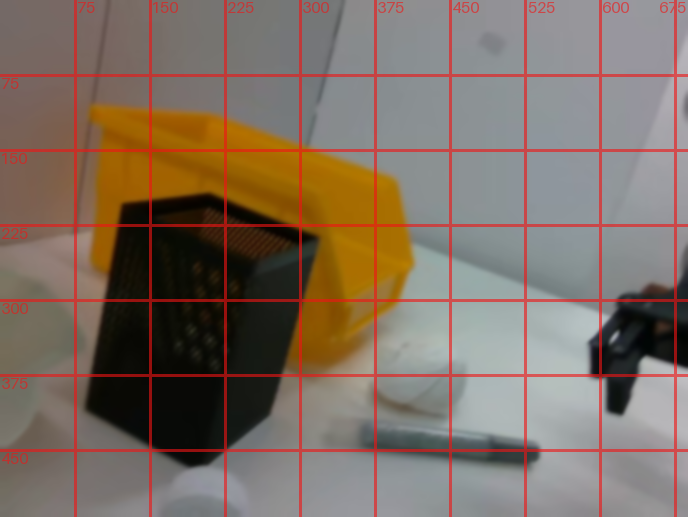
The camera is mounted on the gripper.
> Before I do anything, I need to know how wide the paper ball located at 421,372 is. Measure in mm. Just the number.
58
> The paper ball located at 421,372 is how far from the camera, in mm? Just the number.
400
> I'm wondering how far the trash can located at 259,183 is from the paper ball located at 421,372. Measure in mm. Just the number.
155
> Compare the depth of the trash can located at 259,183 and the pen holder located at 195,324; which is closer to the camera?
pen holder
